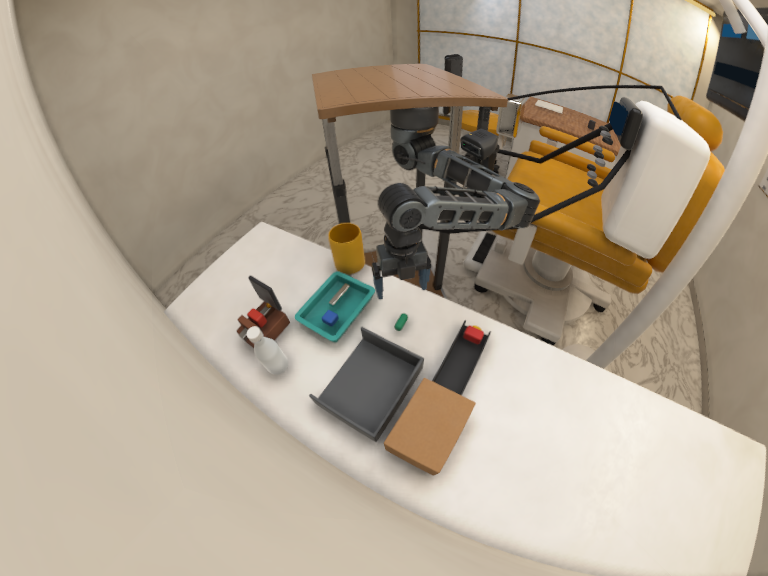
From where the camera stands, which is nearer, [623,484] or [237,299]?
[623,484]

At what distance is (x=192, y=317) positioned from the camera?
81.1 cm

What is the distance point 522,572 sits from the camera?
155mm

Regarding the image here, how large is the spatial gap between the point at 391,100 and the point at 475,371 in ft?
2.417

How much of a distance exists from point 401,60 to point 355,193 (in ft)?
8.968

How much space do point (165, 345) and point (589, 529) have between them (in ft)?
2.708

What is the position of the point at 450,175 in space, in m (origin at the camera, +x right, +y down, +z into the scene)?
(0.193, -0.327, 0.803)

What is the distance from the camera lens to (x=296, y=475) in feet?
0.466

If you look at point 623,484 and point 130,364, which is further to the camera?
point 623,484

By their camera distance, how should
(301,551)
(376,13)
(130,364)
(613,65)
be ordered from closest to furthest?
(301,551) < (130,364) < (613,65) < (376,13)

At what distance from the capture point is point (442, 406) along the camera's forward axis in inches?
21.21

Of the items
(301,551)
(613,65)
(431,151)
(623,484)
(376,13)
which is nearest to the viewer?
(301,551)

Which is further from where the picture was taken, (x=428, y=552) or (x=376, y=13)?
(x=376, y=13)

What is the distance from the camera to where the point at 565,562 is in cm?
34.7

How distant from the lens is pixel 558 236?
1.181 metres

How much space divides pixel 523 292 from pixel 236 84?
9.726 ft

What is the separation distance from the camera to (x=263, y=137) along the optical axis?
8.516 feet

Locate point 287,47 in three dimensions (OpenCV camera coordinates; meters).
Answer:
(-0.988, -2.463, 2.215)

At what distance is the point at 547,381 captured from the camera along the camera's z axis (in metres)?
0.636

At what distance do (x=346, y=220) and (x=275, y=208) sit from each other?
186.0cm

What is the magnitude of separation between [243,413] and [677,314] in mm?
3162

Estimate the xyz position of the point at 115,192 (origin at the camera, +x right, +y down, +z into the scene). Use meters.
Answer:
(-2.060, -0.733, 1.522)

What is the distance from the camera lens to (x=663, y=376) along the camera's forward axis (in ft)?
4.665
